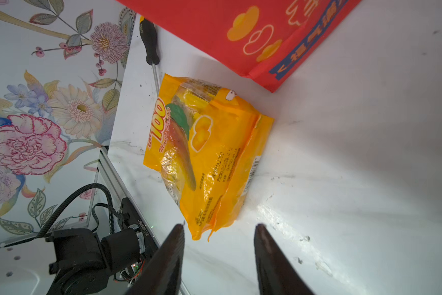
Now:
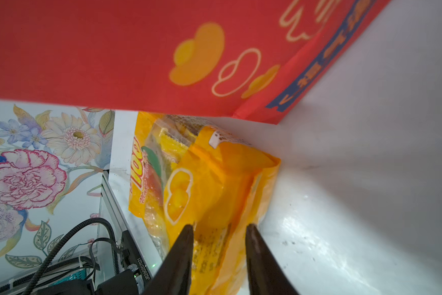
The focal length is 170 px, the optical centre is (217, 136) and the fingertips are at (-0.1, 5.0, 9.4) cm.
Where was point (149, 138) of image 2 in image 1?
[174, 99]
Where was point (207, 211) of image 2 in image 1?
[225, 138]
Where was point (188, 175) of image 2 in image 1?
[209, 119]
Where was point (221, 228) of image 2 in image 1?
[234, 148]
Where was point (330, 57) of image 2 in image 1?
[311, 42]
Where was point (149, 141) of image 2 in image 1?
[173, 100]
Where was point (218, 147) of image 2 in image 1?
[233, 99]
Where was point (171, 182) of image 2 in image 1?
[196, 124]
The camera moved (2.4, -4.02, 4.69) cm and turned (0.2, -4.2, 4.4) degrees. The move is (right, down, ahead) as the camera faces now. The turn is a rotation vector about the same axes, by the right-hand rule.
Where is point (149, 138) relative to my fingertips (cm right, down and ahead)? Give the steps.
In image 1: (174, 99)
Lens distortion: small
With the camera's turn undone = (174, 99) rotated by (-0.2, 4.2, -4.4) degrees = (184, 103)
Disparity in x = 184 - 149 = 35 px
Pixels from centre = 184 - 217 = -33 px
Depth = (focal length × move right - pixels from centre × move ahead) / disparity = (170 × 2.4 - (-33) × 4.69) / 35 = (408 - (-154.77)) / 35 = 562.77 / 35 = 16.1 cm
Right of the camera = (x - centre x) × depth / focal length = (149 - 217) × 16.1 / 170 = -6.4 cm
Down from the camera = (y - centre y) × depth / focal length = (138 - 136) × 16.1 / 170 = 0.2 cm
From the fingertips = (right, down, depth) - fingertips = (-6.4, 0.2, 16.1) - (-0.1, 5.0, 9.4) = (-6.3, -4.8, 6.7) cm
Between the fingers? no
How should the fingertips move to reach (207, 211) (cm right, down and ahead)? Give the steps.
In image 1: (225, 138)
Lens distortion: small
With the camera's turn undone = (225, 138) rotated by (-0.2, 4.2, -4.4) degrees = (238, 138)
Disparity in y = 138 - 211 = -73 px
Pixels from centre = 138 - 136 = 2 px
Depth = (focal length × move down - pixels from centre × move ahead) / disparity = (170 × (-4.02) - 2 × 4.69) / (-73) = (-683.4 - 9.38) / (-73) = -692.78 / (-73) = 9.5 cm
Right of the camera ≈ -0.6 cm
Down from the camera ≈ 3.9 cm
From the fingertips = (right, down, depth) - fingertips = (-0.6, 3.9, 9.5) - (-0.1, 5.0, 9.4) = (-0.5, -1.1, 0.1) cm
Between the fingers? maybe
